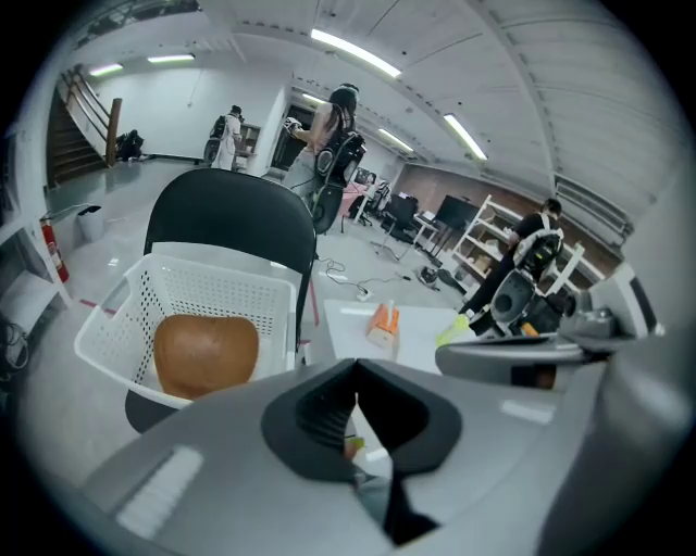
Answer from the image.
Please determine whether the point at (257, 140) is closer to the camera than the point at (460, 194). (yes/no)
yes
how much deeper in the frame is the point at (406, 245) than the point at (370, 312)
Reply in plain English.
Estimated 3.3 m.
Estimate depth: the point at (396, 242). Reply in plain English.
I'd say 3.8 m.
